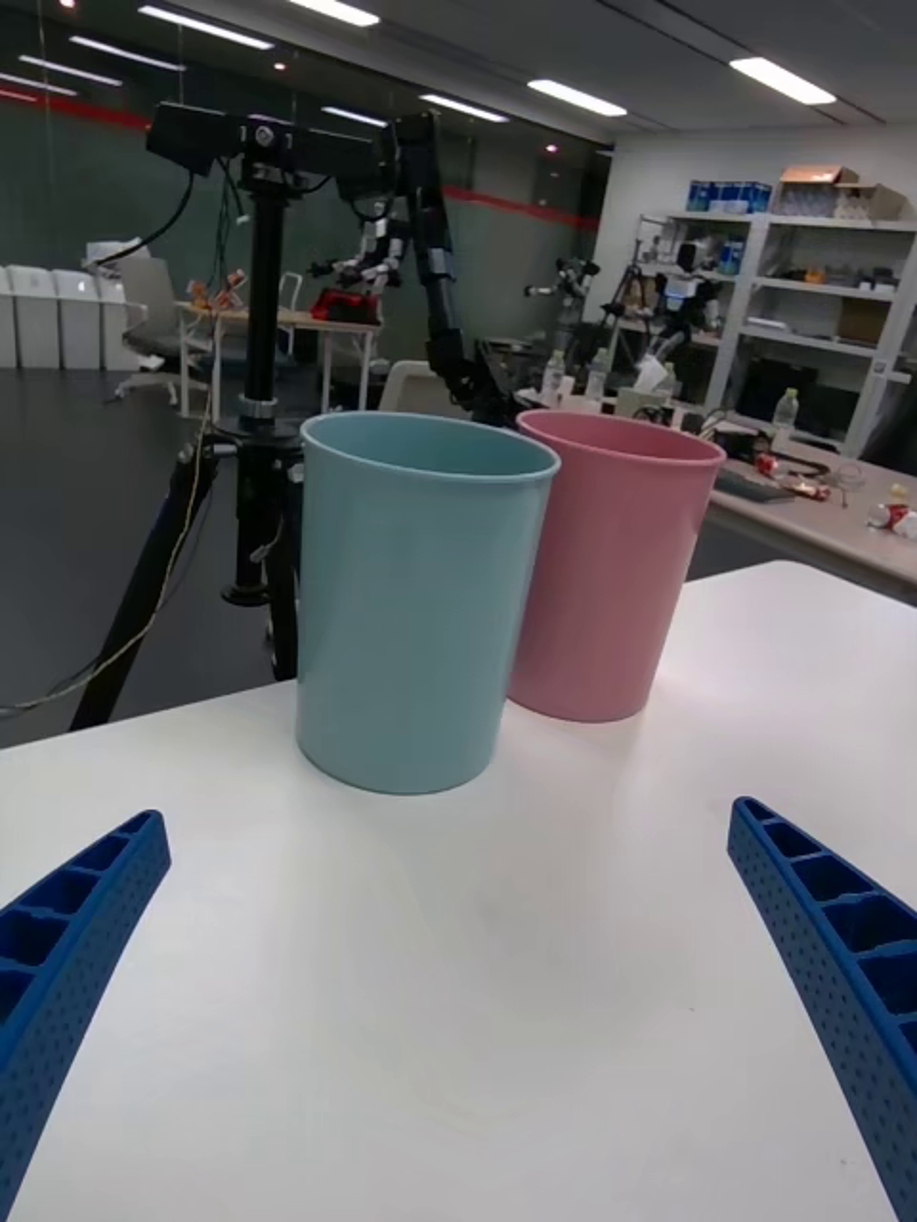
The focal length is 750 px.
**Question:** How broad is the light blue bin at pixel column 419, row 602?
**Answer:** 0.144 meters or so.

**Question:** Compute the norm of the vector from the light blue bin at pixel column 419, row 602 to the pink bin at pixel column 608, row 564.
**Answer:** Around 0.179 meters.

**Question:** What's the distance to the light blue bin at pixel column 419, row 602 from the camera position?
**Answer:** Looks like 0.434 meters.

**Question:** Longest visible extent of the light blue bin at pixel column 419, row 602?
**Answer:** 0.266 meters, roughly.

